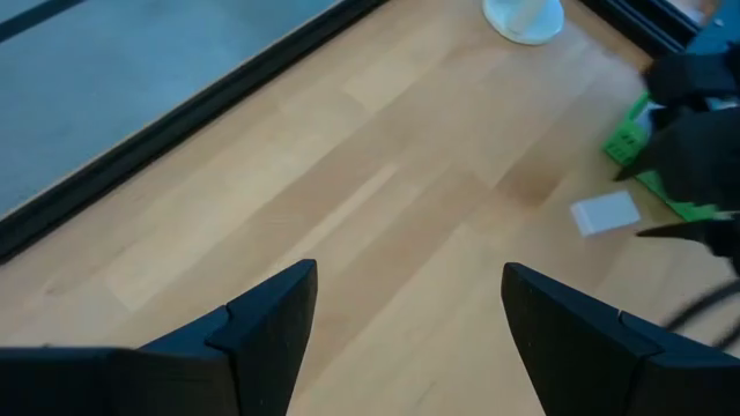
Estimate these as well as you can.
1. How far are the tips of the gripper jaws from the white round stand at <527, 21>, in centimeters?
43.3 centimeters
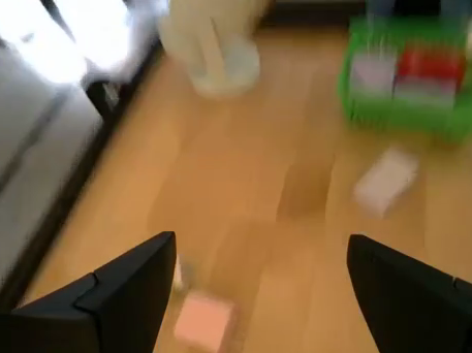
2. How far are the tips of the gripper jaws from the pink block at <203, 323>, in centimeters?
20.0 centimeters
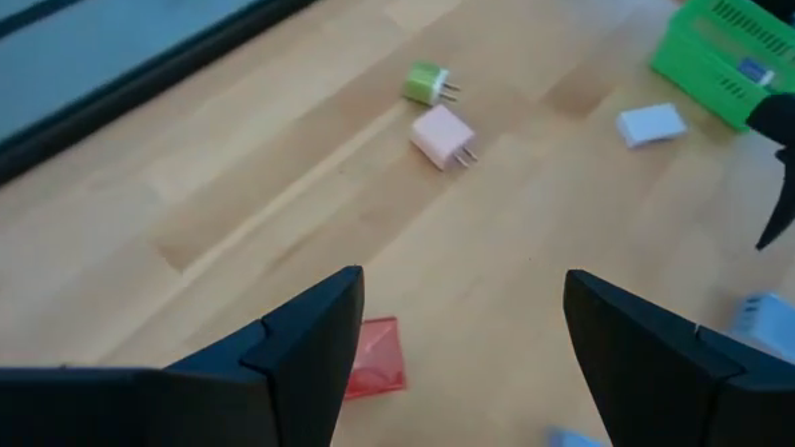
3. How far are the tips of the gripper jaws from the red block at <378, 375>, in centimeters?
17.9 centimeters
